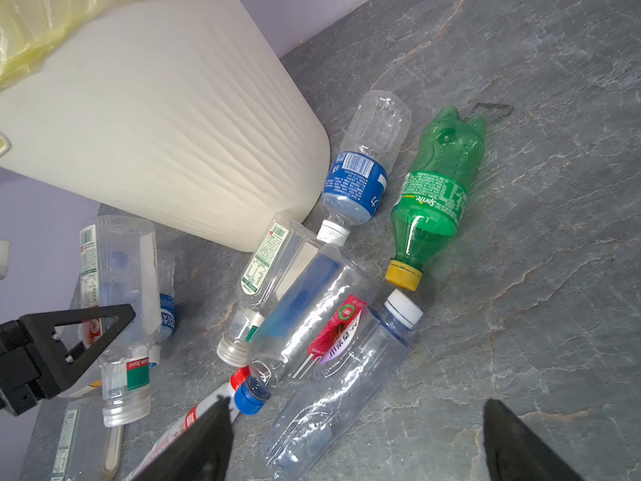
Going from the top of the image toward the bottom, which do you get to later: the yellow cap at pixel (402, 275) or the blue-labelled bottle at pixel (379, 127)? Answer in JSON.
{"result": "the yellow cap"}
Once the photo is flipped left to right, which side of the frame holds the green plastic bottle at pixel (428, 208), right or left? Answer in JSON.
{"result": "left"}
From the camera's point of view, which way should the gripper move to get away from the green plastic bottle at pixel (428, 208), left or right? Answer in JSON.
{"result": "left"}
